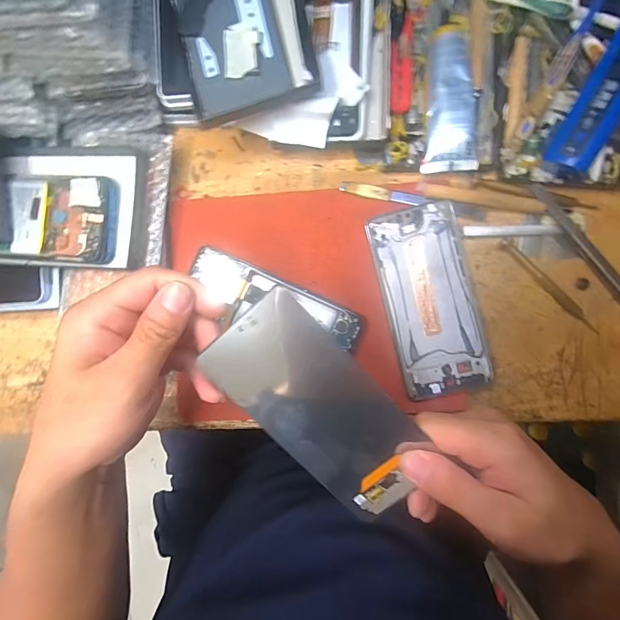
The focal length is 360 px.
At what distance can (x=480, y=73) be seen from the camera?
30.3 cm

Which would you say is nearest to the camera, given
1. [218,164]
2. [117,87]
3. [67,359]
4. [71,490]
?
[67,359]

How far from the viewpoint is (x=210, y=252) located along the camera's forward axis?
1.050ft

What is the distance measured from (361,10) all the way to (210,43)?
12.7 cm

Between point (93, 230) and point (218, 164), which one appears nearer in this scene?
point (93, 230)

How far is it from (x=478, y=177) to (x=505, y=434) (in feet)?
0.704

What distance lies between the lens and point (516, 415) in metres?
0.308

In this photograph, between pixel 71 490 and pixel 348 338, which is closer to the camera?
pixel 71 490

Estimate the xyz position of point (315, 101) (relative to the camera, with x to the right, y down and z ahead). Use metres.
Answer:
(0.005, -0.162, 0.277)

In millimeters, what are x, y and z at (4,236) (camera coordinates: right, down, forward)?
(-258, -62, 302)

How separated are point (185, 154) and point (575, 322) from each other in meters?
0.382

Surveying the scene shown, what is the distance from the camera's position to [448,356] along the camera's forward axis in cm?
30.3

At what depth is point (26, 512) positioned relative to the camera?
7.95 inches

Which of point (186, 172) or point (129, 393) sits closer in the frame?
point (129, 393)

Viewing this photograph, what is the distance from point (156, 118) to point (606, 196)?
0.397m

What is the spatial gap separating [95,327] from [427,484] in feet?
0.687

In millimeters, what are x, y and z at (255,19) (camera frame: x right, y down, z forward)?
(-41, -219, 268)

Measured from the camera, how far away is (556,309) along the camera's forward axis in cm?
30.7

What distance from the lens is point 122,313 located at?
19.7 centimetres

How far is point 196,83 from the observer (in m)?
0.274

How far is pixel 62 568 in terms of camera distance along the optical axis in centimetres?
23.1

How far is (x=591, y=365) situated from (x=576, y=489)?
0.140 meters

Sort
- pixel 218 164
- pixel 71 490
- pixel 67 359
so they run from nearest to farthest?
pixel 67 359 < pixel 71 490 < pixel 218 164
